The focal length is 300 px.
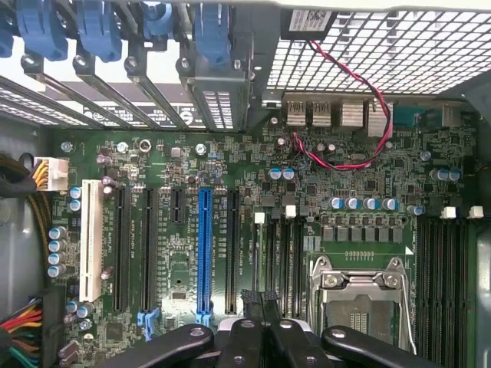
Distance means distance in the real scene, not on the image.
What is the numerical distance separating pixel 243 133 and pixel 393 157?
0.115 metres

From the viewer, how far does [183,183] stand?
0.226 meters

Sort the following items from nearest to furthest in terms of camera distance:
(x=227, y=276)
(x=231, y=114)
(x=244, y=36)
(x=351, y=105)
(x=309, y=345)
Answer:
(x=309, y=345)
(x=244, y=36)
(x=231, y=114)
(x=351, y=105)
(x=227, y=276)

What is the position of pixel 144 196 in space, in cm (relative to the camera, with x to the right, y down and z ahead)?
(-7.2, 0.7, 21.6)

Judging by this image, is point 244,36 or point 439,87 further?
point 439,87

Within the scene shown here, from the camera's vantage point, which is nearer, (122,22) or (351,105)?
(122,22)

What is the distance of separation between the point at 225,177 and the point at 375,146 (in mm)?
117

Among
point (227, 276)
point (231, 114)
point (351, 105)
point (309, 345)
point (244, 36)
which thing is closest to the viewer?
point (309, 345)

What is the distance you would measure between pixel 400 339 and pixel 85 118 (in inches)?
10.70

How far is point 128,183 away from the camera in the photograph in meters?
0.225

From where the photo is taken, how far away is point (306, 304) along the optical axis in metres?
0.225

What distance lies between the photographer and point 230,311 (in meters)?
0.222

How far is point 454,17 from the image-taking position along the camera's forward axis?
0.107 m

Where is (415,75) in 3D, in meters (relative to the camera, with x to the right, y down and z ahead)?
(0.093, -0.061, 0.163)

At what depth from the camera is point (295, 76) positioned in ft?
0.553

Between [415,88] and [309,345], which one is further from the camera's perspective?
[415,88]

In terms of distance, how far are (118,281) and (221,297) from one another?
2.98 inches

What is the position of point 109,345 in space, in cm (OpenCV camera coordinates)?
(-10.1, 11.8, 22.3)

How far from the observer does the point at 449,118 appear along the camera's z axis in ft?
0.674

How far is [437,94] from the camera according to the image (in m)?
0.194

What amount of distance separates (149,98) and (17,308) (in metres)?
0.171

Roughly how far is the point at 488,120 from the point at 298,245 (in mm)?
143

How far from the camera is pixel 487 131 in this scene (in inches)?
8.76
